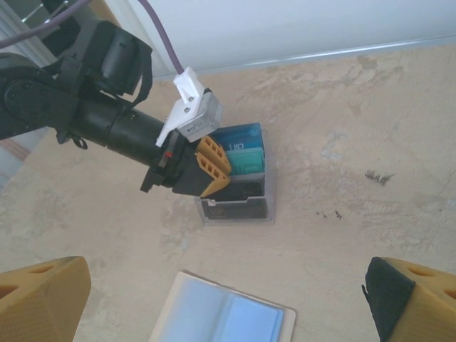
TCP centering move for the pale blue card sleeve	4 millimeters left, 230 millimeters down.
the pale blue card sleeve forward offset from the jaw tips along the approach axis	150 millimeters.
